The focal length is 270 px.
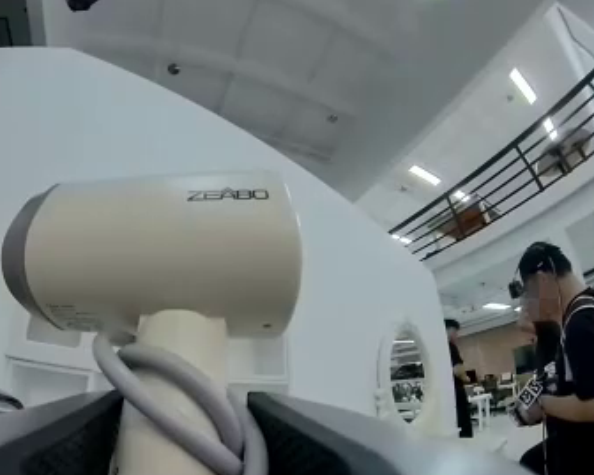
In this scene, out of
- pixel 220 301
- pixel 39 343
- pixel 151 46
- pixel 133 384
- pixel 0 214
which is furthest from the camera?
pixel 151 46

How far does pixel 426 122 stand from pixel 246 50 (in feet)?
9.542

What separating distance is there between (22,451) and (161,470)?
4.0 cm

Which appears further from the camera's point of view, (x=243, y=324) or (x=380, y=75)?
(x=380, y=75)

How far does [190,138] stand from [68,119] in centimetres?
76.3

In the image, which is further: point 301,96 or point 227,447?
point 301,96

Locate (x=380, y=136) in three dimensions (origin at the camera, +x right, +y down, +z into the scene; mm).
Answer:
(1517, -1739, 4854)

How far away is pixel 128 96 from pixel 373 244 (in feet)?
6.562

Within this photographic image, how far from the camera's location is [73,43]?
263.5cm

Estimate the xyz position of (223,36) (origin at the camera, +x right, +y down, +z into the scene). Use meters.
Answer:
(-0.843, -3.027, 3.479)

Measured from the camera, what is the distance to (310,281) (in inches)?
59.62

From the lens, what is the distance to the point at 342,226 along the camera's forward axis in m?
1.913

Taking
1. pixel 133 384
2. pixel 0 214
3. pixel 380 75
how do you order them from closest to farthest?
pixel 133 384 → pixel 0 214 → pixel 380 75

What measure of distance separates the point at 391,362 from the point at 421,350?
1.102 ft

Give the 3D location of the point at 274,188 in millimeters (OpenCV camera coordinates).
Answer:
(-8, -18, 99)

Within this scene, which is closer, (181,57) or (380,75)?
(181,57)

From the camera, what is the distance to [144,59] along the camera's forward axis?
3305 mm

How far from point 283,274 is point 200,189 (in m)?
0.041

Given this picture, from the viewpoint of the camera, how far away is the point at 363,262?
1862 mm

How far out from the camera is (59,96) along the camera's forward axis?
3.822ft

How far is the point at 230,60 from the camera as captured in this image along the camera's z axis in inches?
149.96

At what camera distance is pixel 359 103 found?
4.922 meters

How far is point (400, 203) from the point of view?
18.922ft
